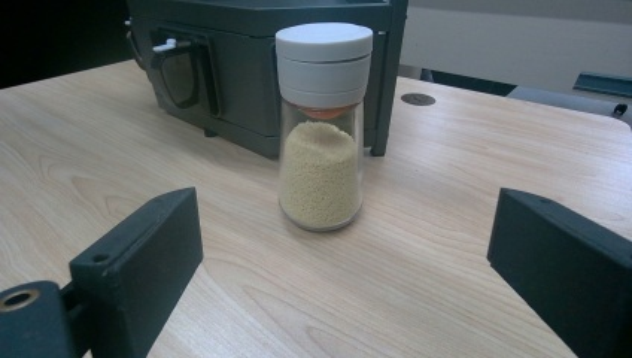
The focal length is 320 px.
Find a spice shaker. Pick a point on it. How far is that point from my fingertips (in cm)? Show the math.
Where the fingertips would meet: pixel (340, 204), depth ≈ 11.2 cm
Spice shaker: pixel (324, 49), depth ≈ 18.2 cm
Ahead = object depth - fingertip depth = 18.2 - 11.2 = 7.0 cm
Right of the fingertips ≈ -0.3 cm
Down from the fingertips ≈ -8.2 cm
Straight-line distance = √(ahead² + right² + down²) = √(7.0² + (-0.3)² + (-8.2)²) = 10.8 cm
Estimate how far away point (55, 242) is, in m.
0.25
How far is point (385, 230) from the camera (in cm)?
26.7
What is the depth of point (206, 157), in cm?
36.5
